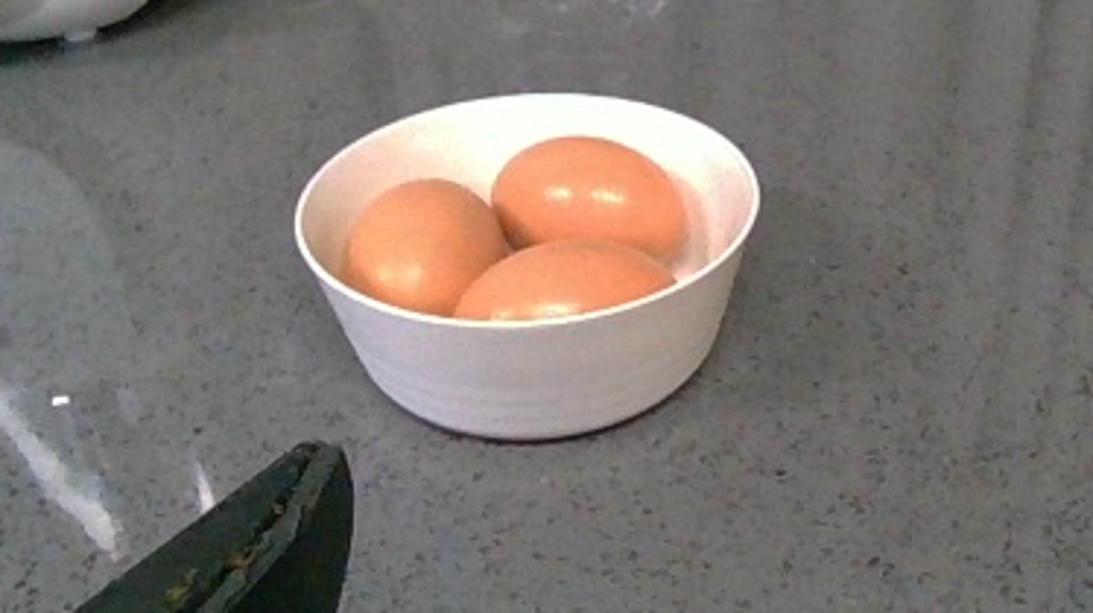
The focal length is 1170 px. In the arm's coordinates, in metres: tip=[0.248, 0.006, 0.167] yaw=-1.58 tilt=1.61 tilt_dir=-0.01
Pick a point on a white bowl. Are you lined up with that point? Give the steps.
White bowl: at (574, 375)
Going straight down, the gripper lands: below the picture
Offset right in the picture ≈ -0.041 m
Offset up in the picture ≈ 0.145 m
Picture right, in the arm's axes = (cos(yaw), sin(yaw)) = (cos(-1.58), sin(-1.58)) = (-0.009, -1.000)
Picture up, in the arm's axes = (-sin(yaw), cos(yaw)) = (1.000, -0.009)
Move = offset right × picture right + offset up × picture up = -0.041 × (-0.009, -1.000) + 0.145 × (1.000, -0.009) = (0.145, 0.040) m
Target = tip + move = (0.248, 0.006) + (0.145, 0.040) = (0.393, 0.046) m
Length of the move = √(0.145² + 0.040²) = 0.150 m
Lined up (within 0.02 m)? 0.150 ≥ 0.02, so no
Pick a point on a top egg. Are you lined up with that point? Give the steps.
Top egg: at (580, 185)
Going straight down, the gripper lands: below the picture
Offset right in the picture ≈ -0.046 m
Offset up in the picture ≈ 0.218 m
Picture right, in the arm's axes = (cos(yaw), sin(yaw)) = (cos(-1.58), sin(-1.58)) = (-0.009, -1.000)
Picture up, in the arm's axes = (-sin(yaw), cos(yaw)) = (1.000, -0.009)
Move = offset right × picture right + offset up × picture up = -0.046 × (-0.009, -1.000) + 0.218 × (1.000, -0.009) = (0.218, 0.044) m
Target = tip + move = (0.248, 0.006) + (0.218, 0.044) = (0.466, 0.050) m
Length of the move = √(0.218² + 0.044²) = 0.222 m
Lined up (within 0.02 m)? 0.222 ≥ 0.02, so no
